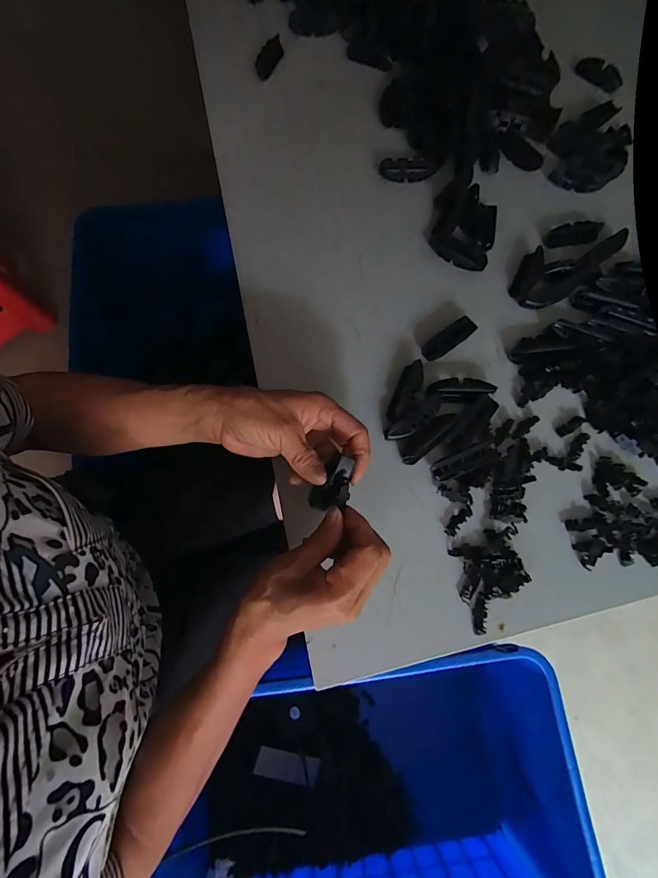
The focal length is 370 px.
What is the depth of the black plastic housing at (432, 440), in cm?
37.6
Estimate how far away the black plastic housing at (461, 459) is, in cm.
36.9
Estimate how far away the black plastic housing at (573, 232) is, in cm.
46.2
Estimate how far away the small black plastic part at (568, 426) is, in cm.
39.5
